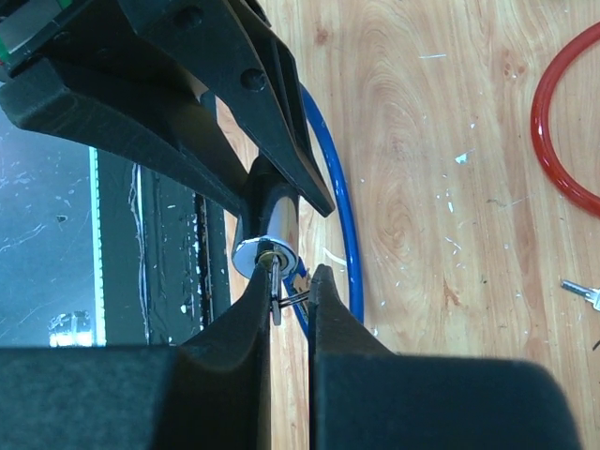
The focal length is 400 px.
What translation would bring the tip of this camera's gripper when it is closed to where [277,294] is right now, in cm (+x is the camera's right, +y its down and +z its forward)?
(-0.5, 0.1, -3.7)

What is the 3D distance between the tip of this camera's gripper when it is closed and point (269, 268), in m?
0.016

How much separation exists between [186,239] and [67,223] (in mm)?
151

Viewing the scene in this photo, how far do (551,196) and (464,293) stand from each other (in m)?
0.104

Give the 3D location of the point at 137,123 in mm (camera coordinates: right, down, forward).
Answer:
(-53, -33, 132)

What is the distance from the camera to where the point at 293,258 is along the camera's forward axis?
0.479ft

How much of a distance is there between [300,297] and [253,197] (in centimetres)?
6.0

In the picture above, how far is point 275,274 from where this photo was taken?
0.131 m

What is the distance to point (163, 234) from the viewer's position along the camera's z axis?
42.1 cm

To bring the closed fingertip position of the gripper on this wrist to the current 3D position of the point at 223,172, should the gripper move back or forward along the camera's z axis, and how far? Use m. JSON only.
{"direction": "forward", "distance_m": 0.024}

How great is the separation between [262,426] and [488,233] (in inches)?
12.09

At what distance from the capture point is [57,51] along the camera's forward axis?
0.109 meters

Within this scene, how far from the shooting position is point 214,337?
0.082 meters

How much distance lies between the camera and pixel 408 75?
35.1cm

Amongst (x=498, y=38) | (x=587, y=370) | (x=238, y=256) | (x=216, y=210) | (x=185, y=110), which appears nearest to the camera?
(x=238, y=256)

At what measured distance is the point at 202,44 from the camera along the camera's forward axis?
11.3 centimetres

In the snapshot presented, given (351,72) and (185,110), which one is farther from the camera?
(351,72)

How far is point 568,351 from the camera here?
30.4 centimetres

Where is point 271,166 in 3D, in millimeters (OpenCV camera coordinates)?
(-12, -25, 172)

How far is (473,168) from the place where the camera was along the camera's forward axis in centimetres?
33.1

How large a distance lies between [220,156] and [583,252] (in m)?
0.288

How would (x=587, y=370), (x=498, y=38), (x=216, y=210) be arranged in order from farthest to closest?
(x=216, y=210), (x=498, y=38), (x=587, y=370)

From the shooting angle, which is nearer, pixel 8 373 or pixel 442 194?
pixel 8 373

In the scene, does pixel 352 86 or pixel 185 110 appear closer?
pixel 185 110

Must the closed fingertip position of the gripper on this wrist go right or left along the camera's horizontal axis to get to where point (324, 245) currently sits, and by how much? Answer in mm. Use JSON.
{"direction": "right", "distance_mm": 24}

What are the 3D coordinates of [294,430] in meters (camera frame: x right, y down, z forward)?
(-0.001, 0.031, 0.060)

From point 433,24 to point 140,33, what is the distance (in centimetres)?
31.6
